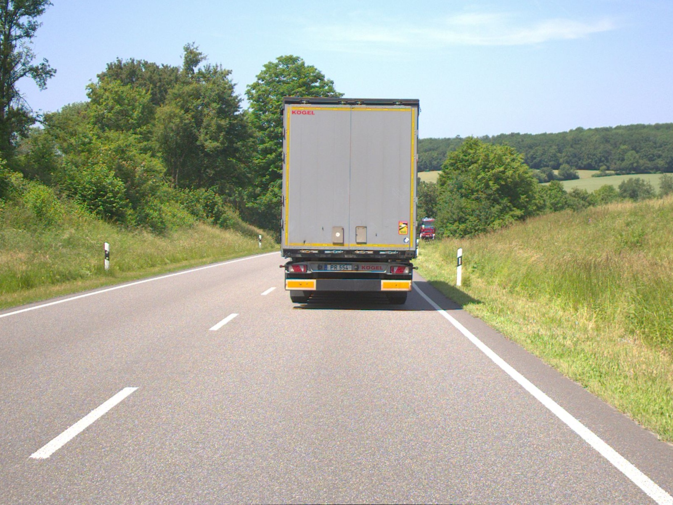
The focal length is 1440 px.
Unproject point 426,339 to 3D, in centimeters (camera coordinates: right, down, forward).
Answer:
(125, 121, 2002)

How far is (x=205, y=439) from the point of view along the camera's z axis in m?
10.4

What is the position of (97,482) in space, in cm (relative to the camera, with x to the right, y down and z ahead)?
(-143, 136, 864)

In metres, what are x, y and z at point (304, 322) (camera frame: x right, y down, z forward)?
(-0.52, 1.13, 23.39)

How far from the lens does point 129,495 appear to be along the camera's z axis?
26.8 ft

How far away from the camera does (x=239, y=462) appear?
30.6 feet

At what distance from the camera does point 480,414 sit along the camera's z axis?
39.2 ft

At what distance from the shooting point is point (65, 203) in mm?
57425

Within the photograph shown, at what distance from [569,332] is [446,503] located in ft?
44.9

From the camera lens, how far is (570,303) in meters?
28.3

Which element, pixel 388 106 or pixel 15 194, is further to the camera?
pixel 15 194

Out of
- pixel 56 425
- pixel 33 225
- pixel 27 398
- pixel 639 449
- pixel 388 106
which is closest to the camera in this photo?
pixel 639 449

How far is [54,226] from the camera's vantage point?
173ft

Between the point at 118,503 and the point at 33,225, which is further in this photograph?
the point at 33,225

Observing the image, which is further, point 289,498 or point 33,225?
point 33,225

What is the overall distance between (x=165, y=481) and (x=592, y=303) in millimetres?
17992

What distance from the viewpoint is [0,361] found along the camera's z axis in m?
16.1

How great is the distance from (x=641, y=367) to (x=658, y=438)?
18.0ft

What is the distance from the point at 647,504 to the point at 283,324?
15.2 m

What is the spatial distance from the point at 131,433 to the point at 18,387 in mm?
3308

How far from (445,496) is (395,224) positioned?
706 inches

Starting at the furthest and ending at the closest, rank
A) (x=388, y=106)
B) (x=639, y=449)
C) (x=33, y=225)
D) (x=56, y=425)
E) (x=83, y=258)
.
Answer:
(x=33, y=225), (x=83, y=258), (x=388, y=106), (x=56, y=425), (x=639, y=449)

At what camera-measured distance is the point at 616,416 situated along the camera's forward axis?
11.9 metres
